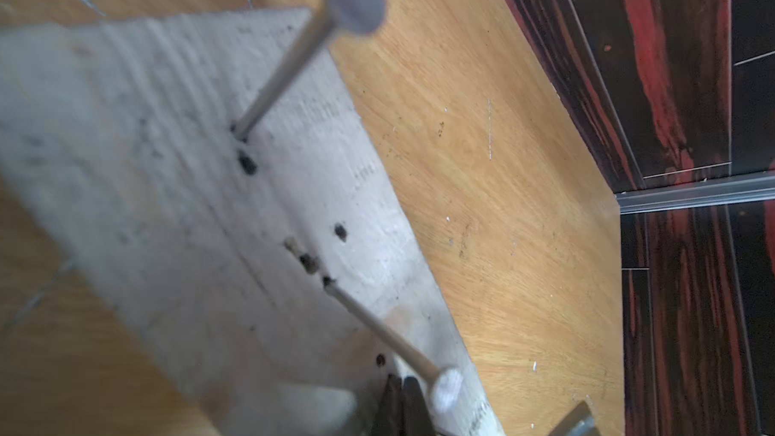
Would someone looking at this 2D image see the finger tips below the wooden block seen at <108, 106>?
Yes.
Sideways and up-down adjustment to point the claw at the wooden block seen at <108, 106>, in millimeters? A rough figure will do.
Left: 57 mm and up: 82 mm.
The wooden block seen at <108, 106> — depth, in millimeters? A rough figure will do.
Approximately 57 mm.
